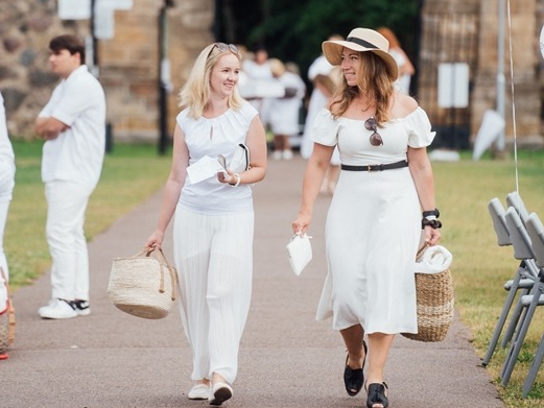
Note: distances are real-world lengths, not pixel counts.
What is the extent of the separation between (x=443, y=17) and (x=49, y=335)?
2619cm

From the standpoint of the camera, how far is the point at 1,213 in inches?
529

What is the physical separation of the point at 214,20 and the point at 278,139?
308cm

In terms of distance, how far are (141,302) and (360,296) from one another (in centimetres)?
104

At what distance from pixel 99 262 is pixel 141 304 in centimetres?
828

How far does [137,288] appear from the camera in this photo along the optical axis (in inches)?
407

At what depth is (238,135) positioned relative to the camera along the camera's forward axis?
35.0ft

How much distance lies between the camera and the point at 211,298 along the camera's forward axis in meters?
10.5

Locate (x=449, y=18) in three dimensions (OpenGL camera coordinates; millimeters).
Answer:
(3126, 3273, -38966)

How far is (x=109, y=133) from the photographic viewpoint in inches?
1460

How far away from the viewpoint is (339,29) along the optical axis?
55.0 meters

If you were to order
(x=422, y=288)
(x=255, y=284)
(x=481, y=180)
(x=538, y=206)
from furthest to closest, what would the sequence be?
1. (x=481, y=180)
2. (x=538, y=206)
3. (x=255, y=284)
4. (x=422, y=288)

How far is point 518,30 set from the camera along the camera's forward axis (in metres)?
38.7

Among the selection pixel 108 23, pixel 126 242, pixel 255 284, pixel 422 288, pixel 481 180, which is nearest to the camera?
pixel 422 288

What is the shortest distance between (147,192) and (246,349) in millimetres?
14617

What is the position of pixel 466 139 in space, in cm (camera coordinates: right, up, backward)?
(340, 113, -3876)

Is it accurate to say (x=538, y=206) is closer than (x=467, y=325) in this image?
No

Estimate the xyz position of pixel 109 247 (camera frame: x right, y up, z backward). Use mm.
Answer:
(-1461, -393, -19865)

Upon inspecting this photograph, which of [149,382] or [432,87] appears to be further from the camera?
[432,87]

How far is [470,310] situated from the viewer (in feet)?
48.6

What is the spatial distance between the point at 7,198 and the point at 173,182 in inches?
118

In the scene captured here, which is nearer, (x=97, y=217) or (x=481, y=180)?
(x=97, y=217)

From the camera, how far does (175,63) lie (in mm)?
40236
